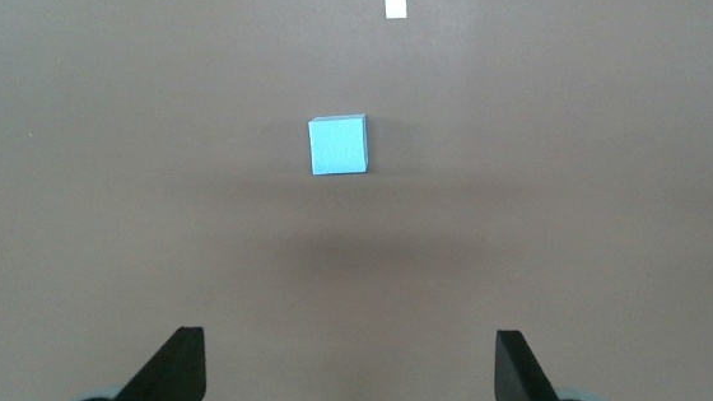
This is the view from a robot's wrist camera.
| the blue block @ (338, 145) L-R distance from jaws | left by 0.040 m |
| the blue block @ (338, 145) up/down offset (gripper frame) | up by 0.037 m |
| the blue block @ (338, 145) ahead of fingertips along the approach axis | 0.386 m |
